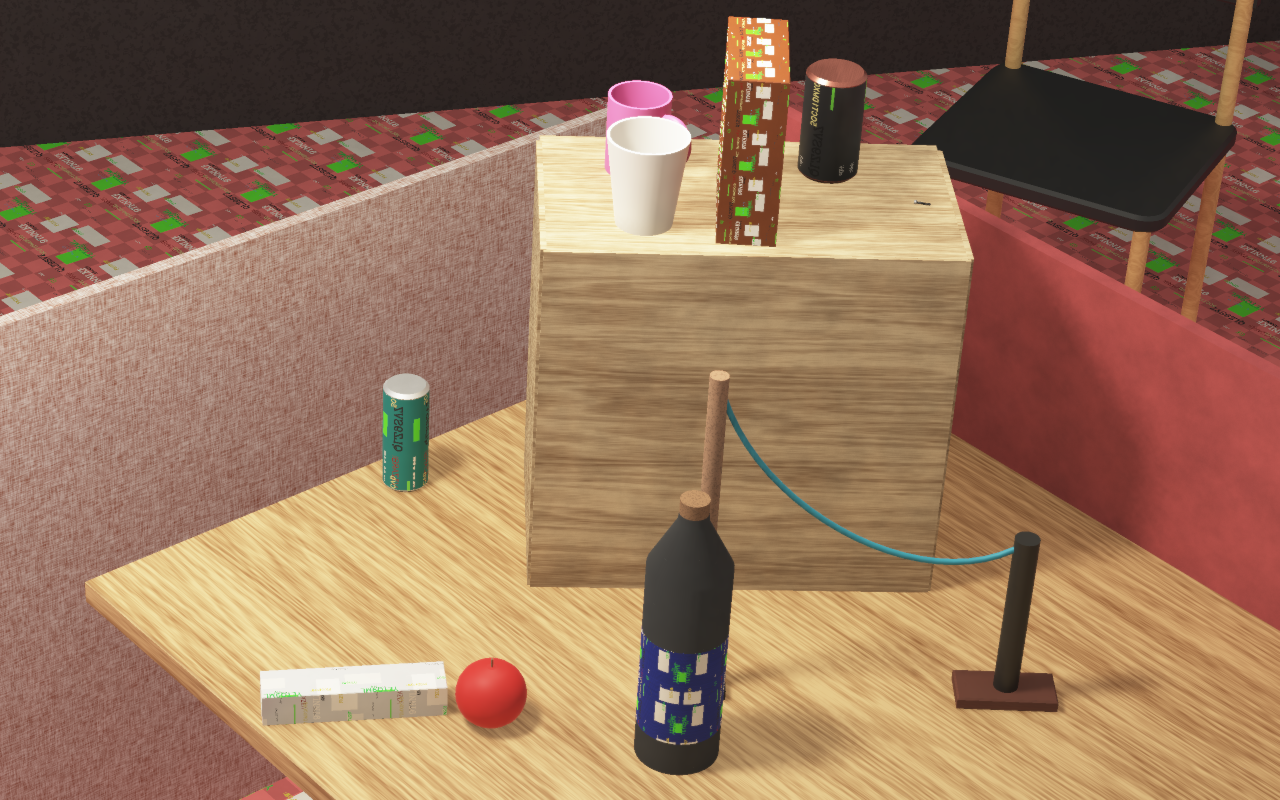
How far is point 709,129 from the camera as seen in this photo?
18.789 feet

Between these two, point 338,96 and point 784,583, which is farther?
point 338,96

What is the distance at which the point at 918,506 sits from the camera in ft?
10.42

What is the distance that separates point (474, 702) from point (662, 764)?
0.20 m

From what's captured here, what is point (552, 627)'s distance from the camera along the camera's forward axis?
10.324 ft

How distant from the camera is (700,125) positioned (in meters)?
5.74

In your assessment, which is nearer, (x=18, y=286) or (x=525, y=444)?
(x=525, y=444)

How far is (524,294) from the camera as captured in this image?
3885 millimetres

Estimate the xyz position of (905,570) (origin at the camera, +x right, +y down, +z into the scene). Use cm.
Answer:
(29.6, 19.0, 322.1)

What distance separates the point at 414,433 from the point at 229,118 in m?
2.44

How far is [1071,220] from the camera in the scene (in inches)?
215.98

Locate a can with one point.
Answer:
(405, 432)

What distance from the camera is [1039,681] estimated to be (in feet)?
10.13

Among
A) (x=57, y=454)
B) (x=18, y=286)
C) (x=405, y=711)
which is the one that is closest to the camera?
(x=405, y=711)

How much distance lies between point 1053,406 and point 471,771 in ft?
2.85

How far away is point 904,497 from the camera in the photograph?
3.17 meters

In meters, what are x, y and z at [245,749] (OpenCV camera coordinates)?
(-0.533, 0.472, 3.910)

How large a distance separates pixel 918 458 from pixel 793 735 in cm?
34.5
